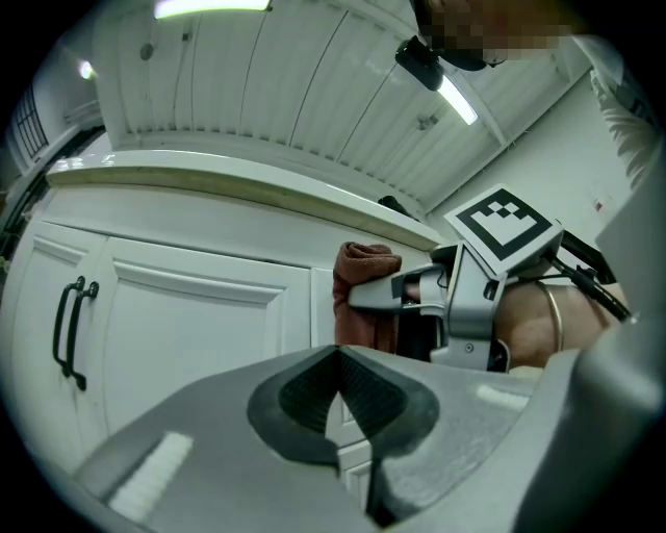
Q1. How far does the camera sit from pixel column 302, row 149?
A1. 79.6 in

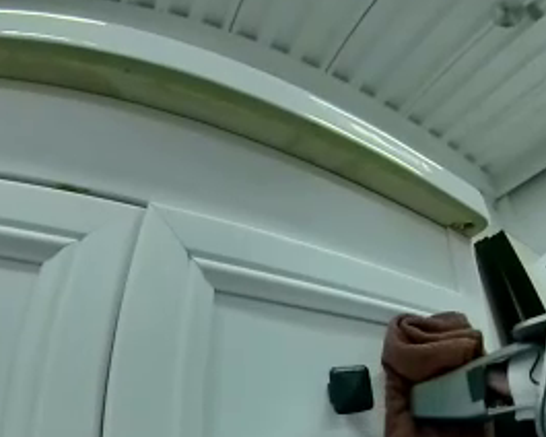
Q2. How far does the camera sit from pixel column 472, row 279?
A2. 12.2 in

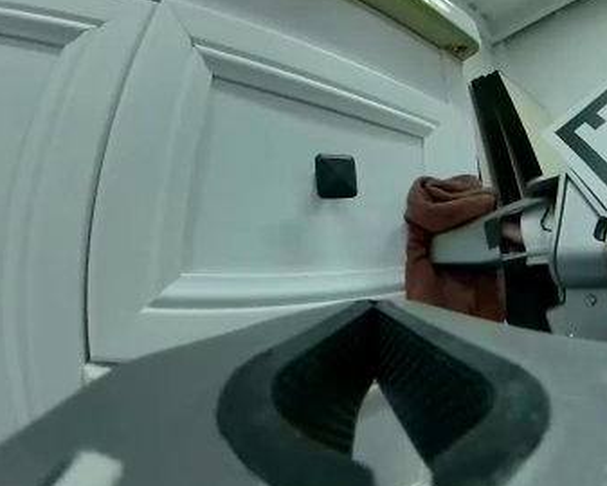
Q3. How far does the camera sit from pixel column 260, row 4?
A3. 6.6 in

